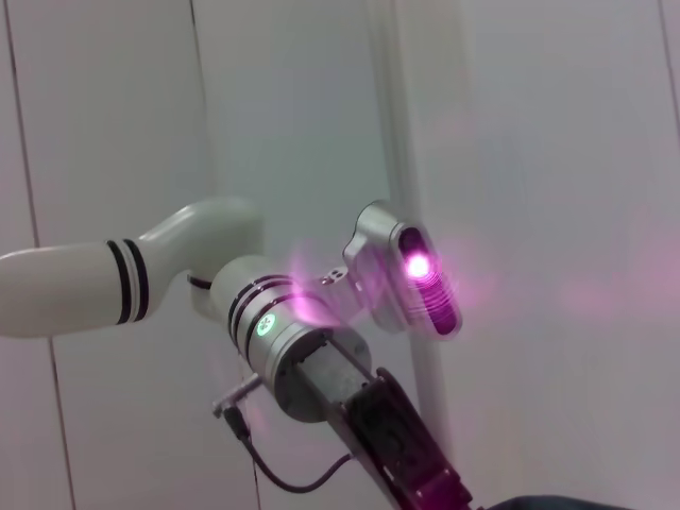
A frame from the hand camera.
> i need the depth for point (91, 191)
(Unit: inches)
52.8 inches
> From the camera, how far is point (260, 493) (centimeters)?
137.3 centimeters
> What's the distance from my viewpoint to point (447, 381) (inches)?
43.2 inches
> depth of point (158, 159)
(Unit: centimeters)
134.4 centimeters
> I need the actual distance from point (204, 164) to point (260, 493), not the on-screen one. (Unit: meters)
0.705 meters
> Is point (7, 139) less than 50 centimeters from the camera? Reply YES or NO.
NO
